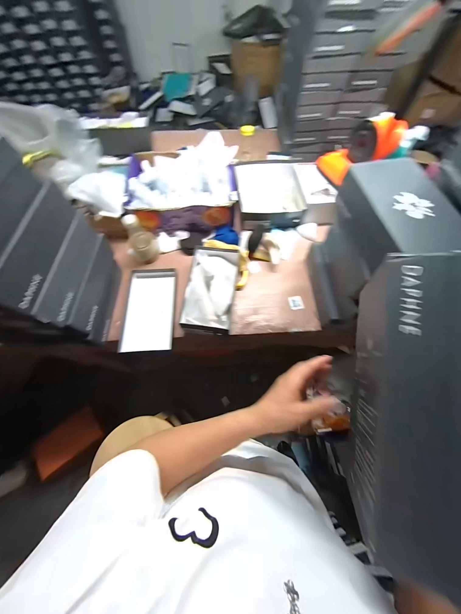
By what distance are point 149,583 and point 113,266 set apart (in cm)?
77.0

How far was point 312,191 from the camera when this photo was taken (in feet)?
2.746

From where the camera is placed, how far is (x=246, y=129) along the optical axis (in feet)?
2.914

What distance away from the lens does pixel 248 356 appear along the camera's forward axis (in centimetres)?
98.1

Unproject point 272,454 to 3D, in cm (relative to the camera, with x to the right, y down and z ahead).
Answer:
(8.0, 27.9, 40.6)

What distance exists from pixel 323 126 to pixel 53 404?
71.97 inches

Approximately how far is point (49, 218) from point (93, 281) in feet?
0.662

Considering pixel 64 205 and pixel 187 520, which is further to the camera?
pixel 64 205

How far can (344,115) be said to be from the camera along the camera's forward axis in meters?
0.884

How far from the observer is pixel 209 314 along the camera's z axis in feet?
2.192

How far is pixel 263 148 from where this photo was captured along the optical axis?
39.30 inches

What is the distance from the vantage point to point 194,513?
0.692 feet

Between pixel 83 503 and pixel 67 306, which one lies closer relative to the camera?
pixel 83 503

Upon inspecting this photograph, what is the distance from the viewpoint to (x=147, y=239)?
30.43 inches

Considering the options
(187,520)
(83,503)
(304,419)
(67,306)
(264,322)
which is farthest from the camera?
(264,322)

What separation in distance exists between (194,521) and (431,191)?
683 millimetres

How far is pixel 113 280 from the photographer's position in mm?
760

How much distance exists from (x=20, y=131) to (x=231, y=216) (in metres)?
0.735

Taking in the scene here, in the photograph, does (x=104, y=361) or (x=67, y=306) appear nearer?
(x=67, y=306)

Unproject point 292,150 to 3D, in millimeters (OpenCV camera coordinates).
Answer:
(288, -723, 987)

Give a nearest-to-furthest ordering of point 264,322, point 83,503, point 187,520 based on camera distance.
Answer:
point 187,520
point 83,503
point 264,322

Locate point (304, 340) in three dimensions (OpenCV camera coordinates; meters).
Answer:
(0.318, 0.145, 0.916)

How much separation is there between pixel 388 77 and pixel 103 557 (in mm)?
1285
